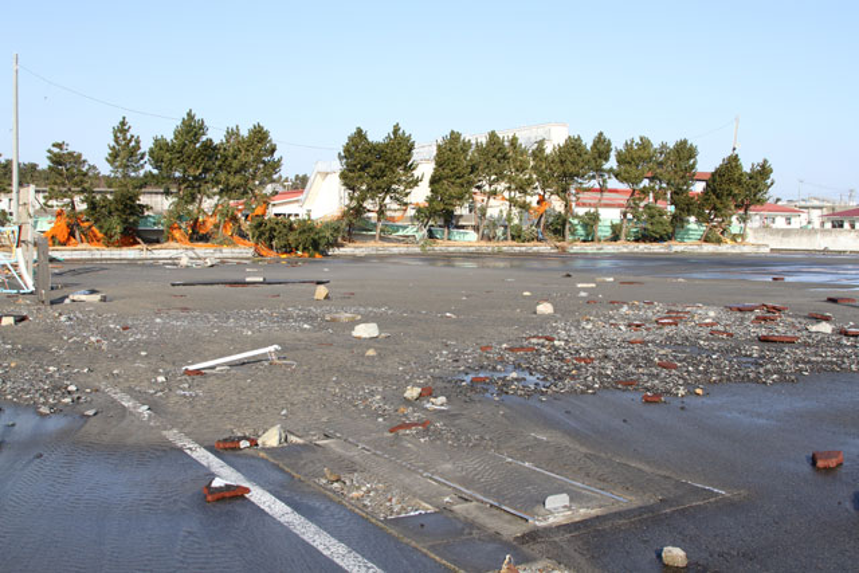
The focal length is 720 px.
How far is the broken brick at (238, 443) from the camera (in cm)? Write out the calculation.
Endpoints: (214, 443), (258, 443)
True size ≈ 34.8 cm
Size in pixels = 258 - 214 = 44 px
Distance = focal length * true size / size in pixels = 720 * 34.8 / 44 = 569.5 cm
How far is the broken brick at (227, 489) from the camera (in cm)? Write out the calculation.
Endpoints: (204, 495), (250, 488)
True size ≈ 30.5 cm
Size in pixels = sqrt((250 - 204)^2 + (495 - 488)^2) = 47 px
Distance = focal length * true size / size in pixels = 720 * 30.5 / 47 = 467.2 cm
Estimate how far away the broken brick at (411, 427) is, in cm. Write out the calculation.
Endpoints: (388, 429), (430, 422)
True size ≈ 36.9 cm
Size in pixels = sqrt((430 - 388)^2 + (429 - 422)^2) = 43 px
Distance = focal length * true size / size in pixels = 720 * 36.9 / 43 = 617.9 cm
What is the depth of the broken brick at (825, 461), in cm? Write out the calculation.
Endpoints: (810, 460), (844, 460)
True size ≈ 25.5 cm
Size in pixels = 844 - 810 = 34 px
Distance = focal length * true size / size in pixels = 720 * 25.5 / 34 = 540.0 cm
